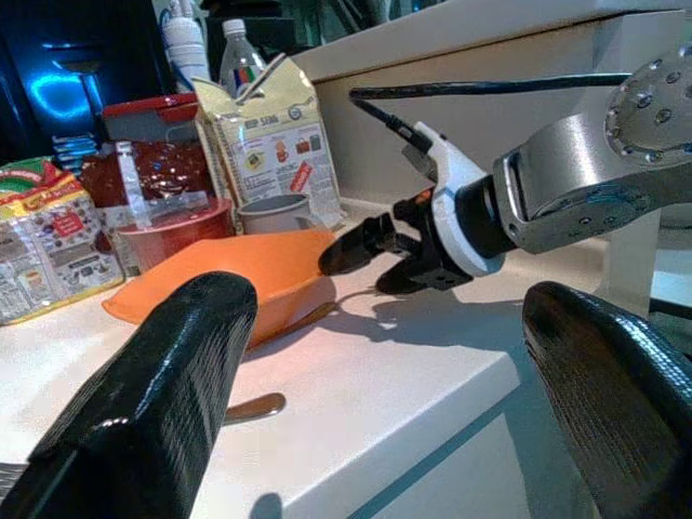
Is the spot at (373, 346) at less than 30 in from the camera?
Yes

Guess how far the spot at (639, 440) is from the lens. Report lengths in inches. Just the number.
2.5

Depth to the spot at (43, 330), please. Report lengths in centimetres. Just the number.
46.1

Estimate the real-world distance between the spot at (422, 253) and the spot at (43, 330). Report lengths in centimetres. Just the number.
42.3

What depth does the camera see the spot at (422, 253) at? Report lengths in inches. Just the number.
10.7

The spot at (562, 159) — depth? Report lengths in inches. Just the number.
8.1

